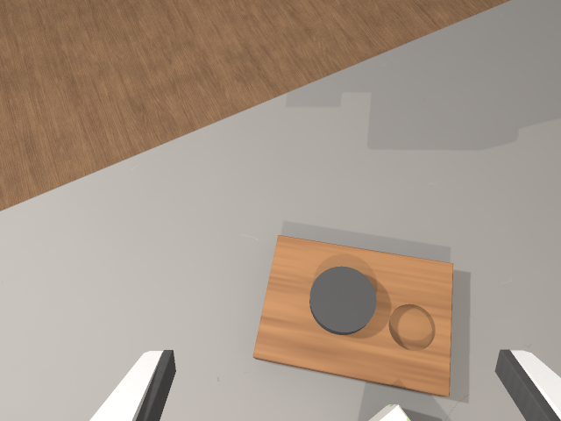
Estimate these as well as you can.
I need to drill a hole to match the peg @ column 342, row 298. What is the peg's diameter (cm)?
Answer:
Around 3.6 cm
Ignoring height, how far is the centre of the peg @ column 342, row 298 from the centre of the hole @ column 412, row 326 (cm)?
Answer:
Around 4.0 cm
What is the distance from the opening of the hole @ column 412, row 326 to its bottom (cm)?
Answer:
Around 0.6 cm
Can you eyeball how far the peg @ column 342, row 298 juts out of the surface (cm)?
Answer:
Around 1.0 cm
